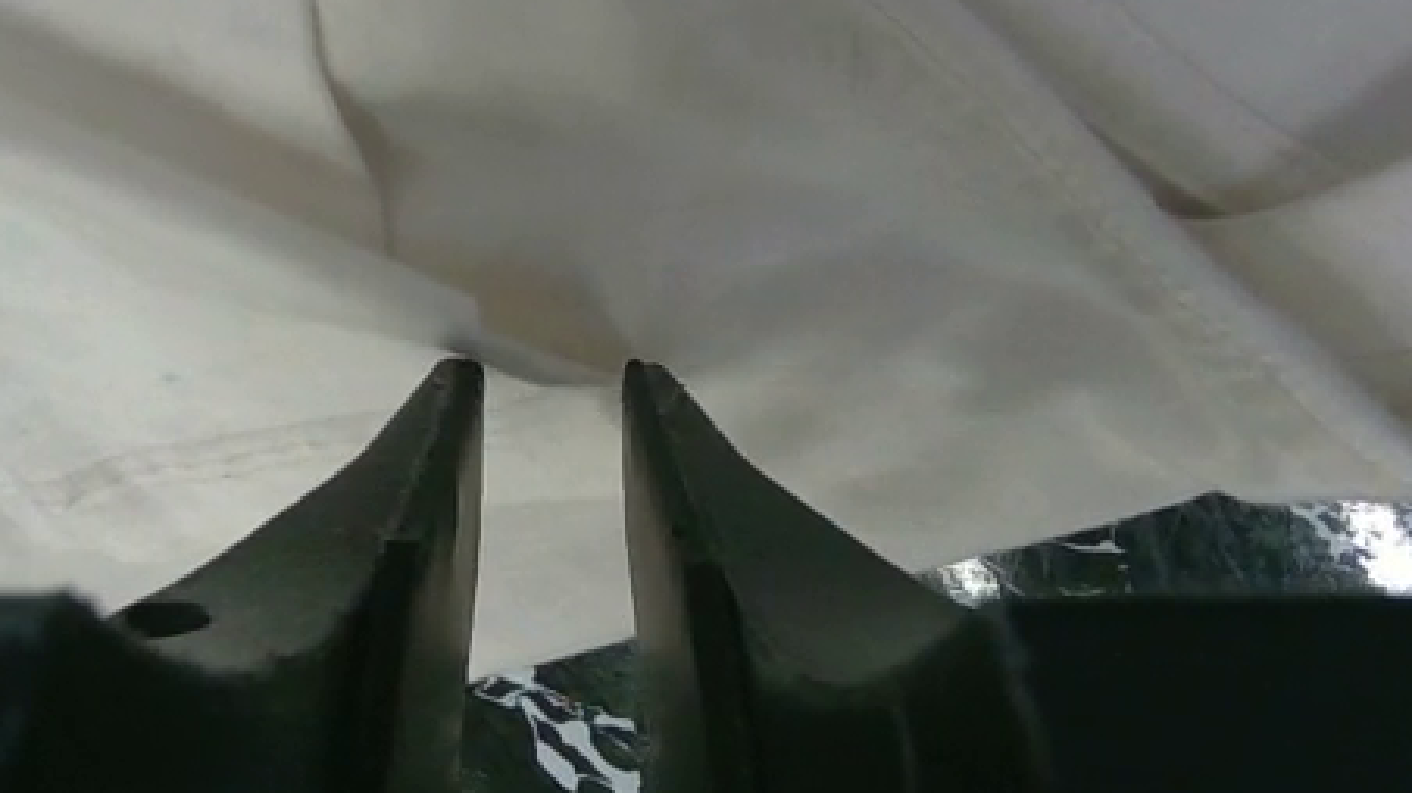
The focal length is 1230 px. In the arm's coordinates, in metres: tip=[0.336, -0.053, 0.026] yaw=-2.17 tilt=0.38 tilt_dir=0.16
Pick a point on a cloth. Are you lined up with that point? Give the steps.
Cloth: at (145, 4)
Where the gripper would land: (569, 336)
Error right in the image ≈ -0.050 m
Error up in the image ≈ 0.042 m
Image right, in the arm's axes = (cos(yaw), sin(yaw)) = (cos(-2.17), sin(-2.17)) = (-0.564, -0.826)
Image up, in the arm's axes = (-sin(yaw), cos(yaw)) = (0.826, -0.564)
Move = error right × image right + error up × image up = -0.050 × (-0.564, -0.826) + 0.042 × (0.826, -0.564) = (0.063, 0.018) m
Target = tip + move = (0.336, -0.053) + (0.063, 0.018) = (0.399, -0.035) m
Length of the move = √(0.063² + 0.018²) = 0.066 m
Lined up (within 0.02 m)? 0.066 ≥ 0.02, so no
